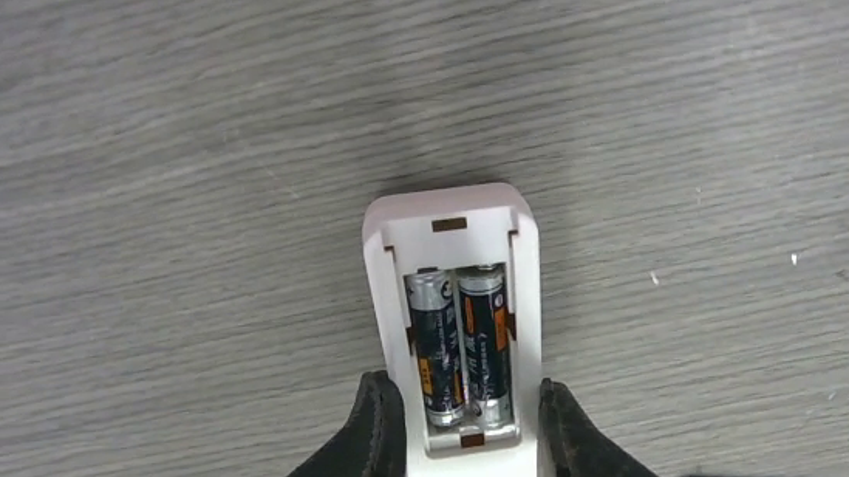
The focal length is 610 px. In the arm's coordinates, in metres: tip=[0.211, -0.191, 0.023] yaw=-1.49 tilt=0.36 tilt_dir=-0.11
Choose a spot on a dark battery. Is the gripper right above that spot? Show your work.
Dark battery: pixel (432, 291)
Where the gripper would land: (479, 393)
Gap right in the picture: about -0.010 m
Gap up in the picture: about 0.032 m
Picture right, in the arm's axes = (cos(yaw), sin(yaw)) = (cos(-1.49), sin(-1.49)) = (0.081, -0.997)
Picture up, in the arm's axes = (-sin(yaw), cos(yaw)) = (0.997, 0.081)
Move = gap right * picture right + gap up * picture up = -0.010 * (0.081, -0.997) + 0.032 * (0.997, 0.081) = (0.031, 0.013) m
Target = tip + move = (0.211, -0.191) + (0.031, 0.013) = (0.242, -0.178) m
Length of the move = sqrt(0.031^2 + 0.013^2) = 0.034 m
Lined up (within 0.02 m)? 0.034 >= 0.02, so no
